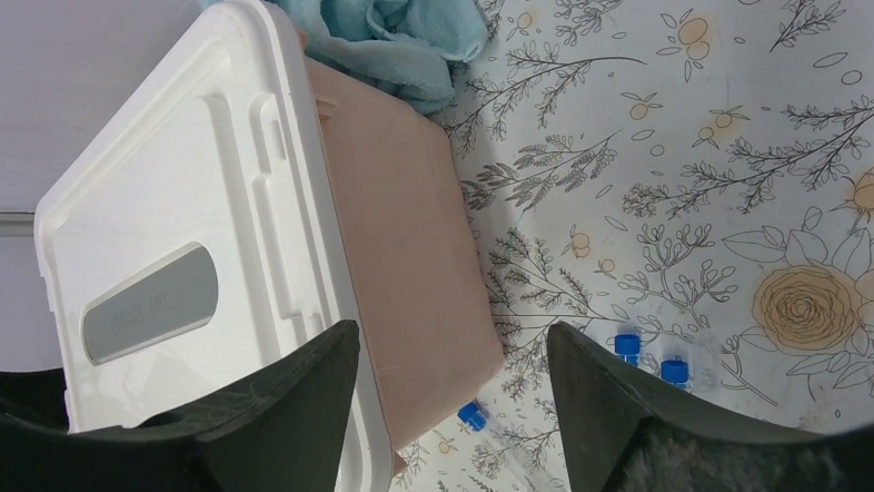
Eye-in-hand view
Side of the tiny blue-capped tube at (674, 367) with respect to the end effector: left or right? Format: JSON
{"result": "right"}
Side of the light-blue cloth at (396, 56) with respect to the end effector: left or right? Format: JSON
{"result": "left"}
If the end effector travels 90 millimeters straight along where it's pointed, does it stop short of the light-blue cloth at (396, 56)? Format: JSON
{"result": true}
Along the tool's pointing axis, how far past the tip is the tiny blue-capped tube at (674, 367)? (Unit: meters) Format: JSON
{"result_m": 0.033}
